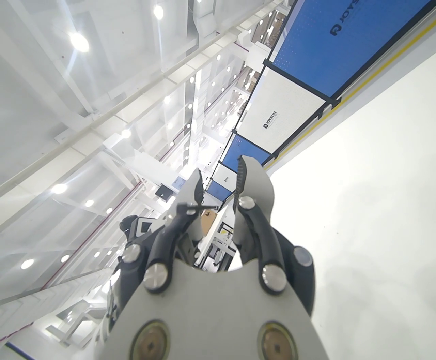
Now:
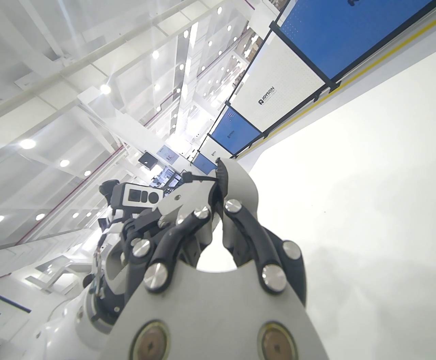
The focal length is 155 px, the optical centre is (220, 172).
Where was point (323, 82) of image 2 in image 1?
[324, 101]
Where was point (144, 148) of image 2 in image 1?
[160, 181]
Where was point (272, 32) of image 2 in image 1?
[266, 67]
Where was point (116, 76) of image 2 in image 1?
[135, 122]
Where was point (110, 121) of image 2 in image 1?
[129, 160]
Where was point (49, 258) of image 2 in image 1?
[70, 303]
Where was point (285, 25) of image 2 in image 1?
[277, 60]
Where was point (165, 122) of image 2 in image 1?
[178, 155]
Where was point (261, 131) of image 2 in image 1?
[271, 153]
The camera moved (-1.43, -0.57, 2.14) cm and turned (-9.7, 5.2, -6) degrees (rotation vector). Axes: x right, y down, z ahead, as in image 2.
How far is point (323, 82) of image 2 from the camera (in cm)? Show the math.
Same point in image 1: (324, 101)
Lens distortion: small
Corrected for the turn = (324, 101) rotated by (9.7, -5.2, 6) degrees = (321, 83)
Shift in x = 321 - 323 = -2 px, too small to triangulate
Depth ≈ 197.0 cm
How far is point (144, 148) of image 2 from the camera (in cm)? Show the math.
Same point in image 1: (160, 181)
Lens distortion: small
Corrected for the turn = (160, 181) rotated by (9.7, -5.2, 6) degrees = (143, 147)
Shift in x = 143 - 144 = -1 px, too small to triangulate
Depth ≈ 502.2 cm
